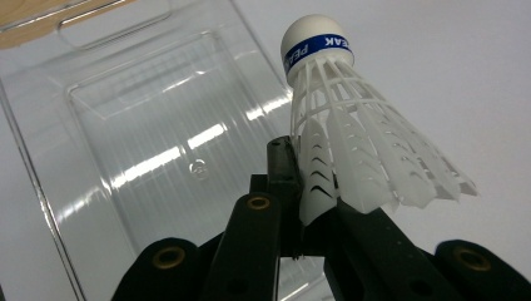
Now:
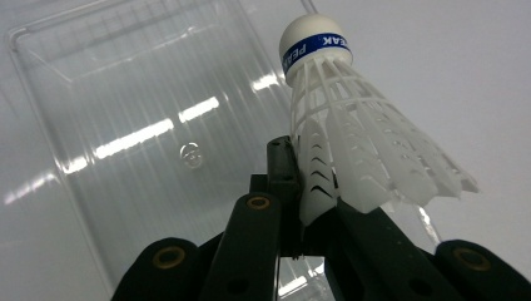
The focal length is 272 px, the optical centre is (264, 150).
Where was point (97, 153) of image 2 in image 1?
[129, 172]
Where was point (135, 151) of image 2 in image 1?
[157, 168]
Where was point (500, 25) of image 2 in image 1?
[435, 55]
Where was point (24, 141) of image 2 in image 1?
[78, 166]
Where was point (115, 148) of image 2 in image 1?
[143, 168]
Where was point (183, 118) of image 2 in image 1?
[193, 142]
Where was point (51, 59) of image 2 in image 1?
[95, 105]
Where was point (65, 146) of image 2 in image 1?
[107, 167]
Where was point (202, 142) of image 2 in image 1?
[207, 159]
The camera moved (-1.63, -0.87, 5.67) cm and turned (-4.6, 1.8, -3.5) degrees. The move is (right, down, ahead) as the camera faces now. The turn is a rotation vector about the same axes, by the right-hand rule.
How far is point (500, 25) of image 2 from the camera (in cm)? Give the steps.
Match in image 1: (435, 55)
Lens distortion: small
Corrected for the turn = (435, 55) rotated by (4.6, -1.8, 3.5) degrees = (434, 43)
Disparity in x = 434 − 500 = -66 px
Pixels from centre = 434 − 264 = 170 px
Depth = (focal length × move right − pixels from centre × move ahead) / disparity = (272 × (-1.63) − 170 × 5.67) / (-66) = (-443.36 − 963.9) / (-66) = -1407.26 / (-66) = 21.3 cm
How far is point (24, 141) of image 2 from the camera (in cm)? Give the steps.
Match in image 1: (78, 166)
Lens distortion: small
Corrected for the turn = (78, 166) rotated by (4.6, -1.8, 3.5) degrees = (65, 132)
Disparity in x = 65 − 24 = 41 px
Pixels from centre = 65 − 264 = -199 px
Depth = (focal length × move right − pixels from centre × move ahead) / disparity = (272 × (-1.63) − (-199) × 5.67) / 41 = (-443.36 − (-1128.33)) / 41 = 684.97 / 41 = 16.7 cm
